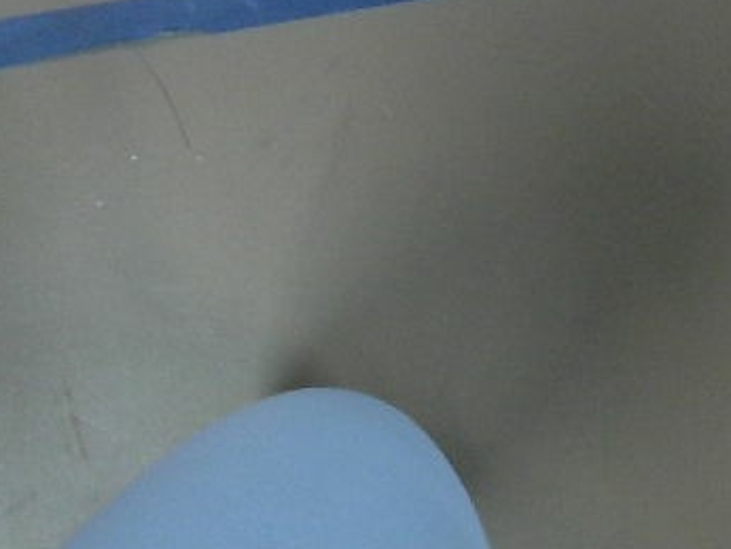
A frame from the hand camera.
[INFO] the point at (191, 340) compared to the point at (382, 467), nearer: the point at (382, 467)
[INFO] the point at (518, 327) depth: 21.7 centimeters
[INFO] direct distance the point at (284, 138)–the point at (191, 340): 4.9 centimeters
[INFO] the point at (130, 399) camera distance: 22.3 centimeters
[INFO] the point at (284, 138) distance from lens: 21.3 centimeters
